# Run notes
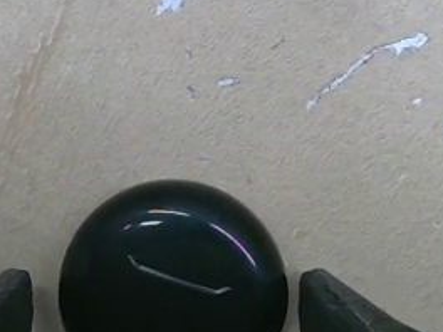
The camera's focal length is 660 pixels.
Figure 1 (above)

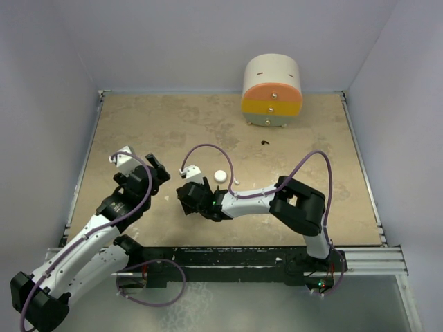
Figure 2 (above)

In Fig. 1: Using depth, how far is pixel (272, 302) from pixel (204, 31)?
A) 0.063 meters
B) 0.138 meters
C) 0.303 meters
A

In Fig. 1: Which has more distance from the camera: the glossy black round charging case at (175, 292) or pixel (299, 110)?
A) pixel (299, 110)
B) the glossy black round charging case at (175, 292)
A

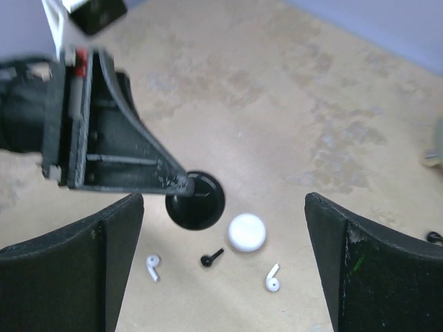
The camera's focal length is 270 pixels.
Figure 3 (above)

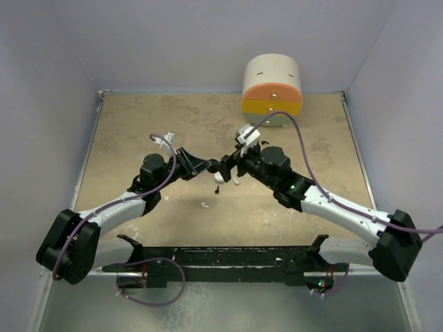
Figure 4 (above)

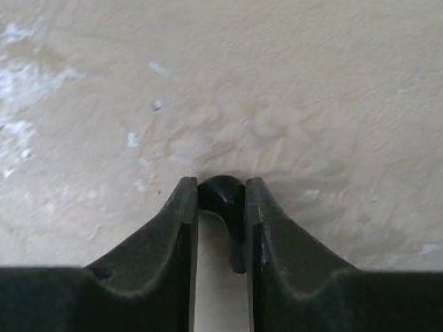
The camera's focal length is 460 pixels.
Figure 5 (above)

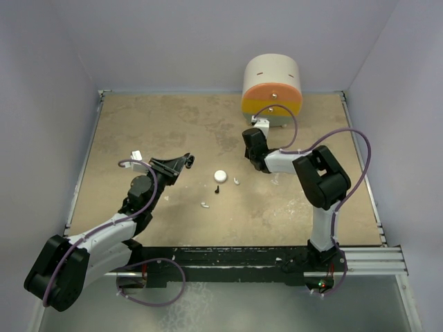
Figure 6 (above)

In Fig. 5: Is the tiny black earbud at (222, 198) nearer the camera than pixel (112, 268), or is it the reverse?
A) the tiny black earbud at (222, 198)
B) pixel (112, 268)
B

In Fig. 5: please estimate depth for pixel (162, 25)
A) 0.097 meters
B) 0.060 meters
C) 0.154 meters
C

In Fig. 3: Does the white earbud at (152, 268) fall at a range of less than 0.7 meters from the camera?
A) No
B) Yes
B

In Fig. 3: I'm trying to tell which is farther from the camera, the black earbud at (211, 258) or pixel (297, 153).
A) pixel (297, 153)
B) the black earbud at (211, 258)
A

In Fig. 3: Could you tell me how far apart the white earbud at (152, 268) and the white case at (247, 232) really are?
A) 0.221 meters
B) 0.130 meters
B

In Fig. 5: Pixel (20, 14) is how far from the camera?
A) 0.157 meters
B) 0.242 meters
A

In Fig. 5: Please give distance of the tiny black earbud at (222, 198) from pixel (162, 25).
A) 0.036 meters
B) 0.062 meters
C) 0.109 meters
B

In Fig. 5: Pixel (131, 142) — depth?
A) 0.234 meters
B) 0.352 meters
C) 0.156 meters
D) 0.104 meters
C

